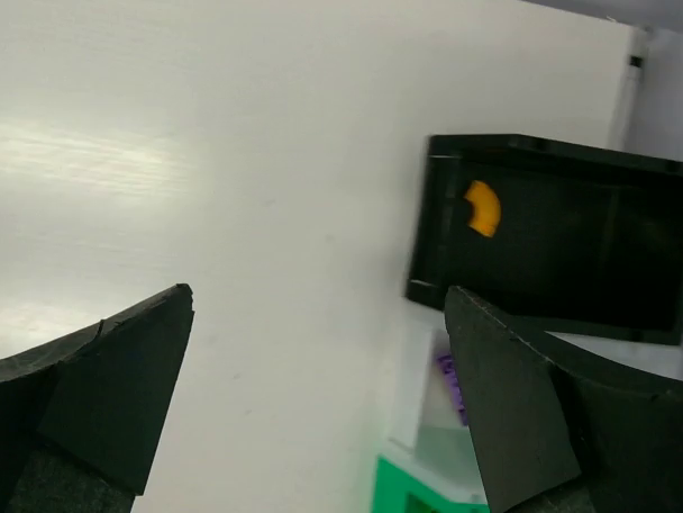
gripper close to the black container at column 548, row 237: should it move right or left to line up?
Right
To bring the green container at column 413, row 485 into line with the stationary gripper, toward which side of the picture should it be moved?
Left
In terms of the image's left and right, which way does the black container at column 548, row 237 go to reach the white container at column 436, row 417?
Left
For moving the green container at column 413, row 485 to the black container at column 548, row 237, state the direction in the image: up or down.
Up
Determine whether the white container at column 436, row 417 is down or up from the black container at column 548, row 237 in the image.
Down
